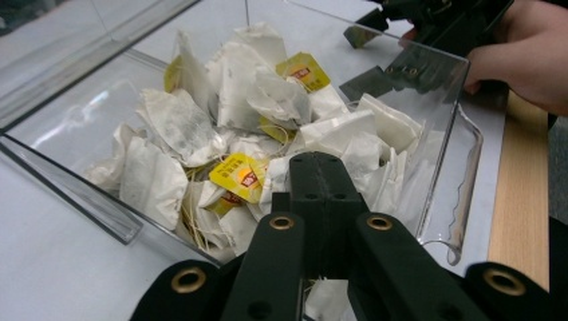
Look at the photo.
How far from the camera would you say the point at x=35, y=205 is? about 0.203 m
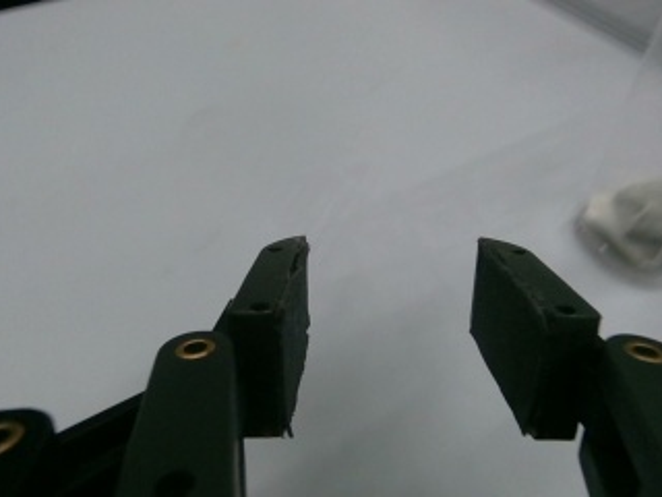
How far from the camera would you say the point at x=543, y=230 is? about 0.182 m
